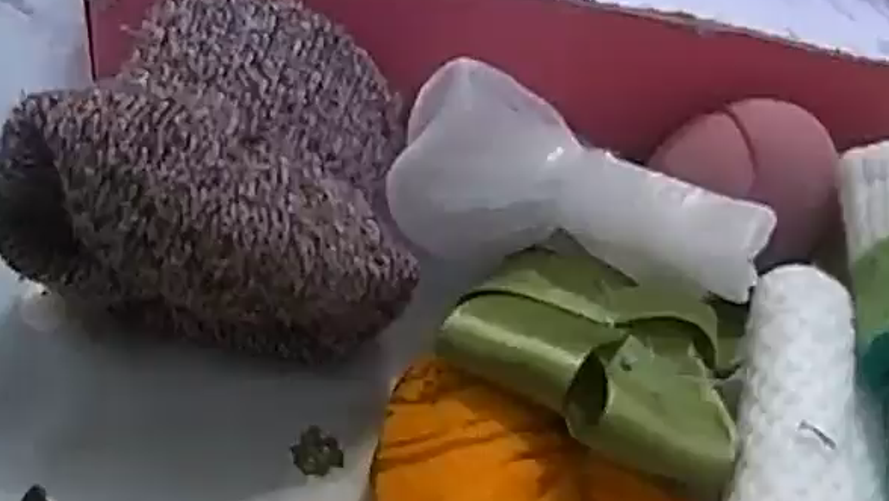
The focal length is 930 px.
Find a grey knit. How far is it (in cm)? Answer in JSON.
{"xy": [198, 196], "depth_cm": 13.7}
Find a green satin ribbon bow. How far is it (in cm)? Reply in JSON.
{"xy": [619, 351], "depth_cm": 14.3}
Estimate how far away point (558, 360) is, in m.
0.14
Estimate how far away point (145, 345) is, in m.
0.17
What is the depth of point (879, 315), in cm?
14.7
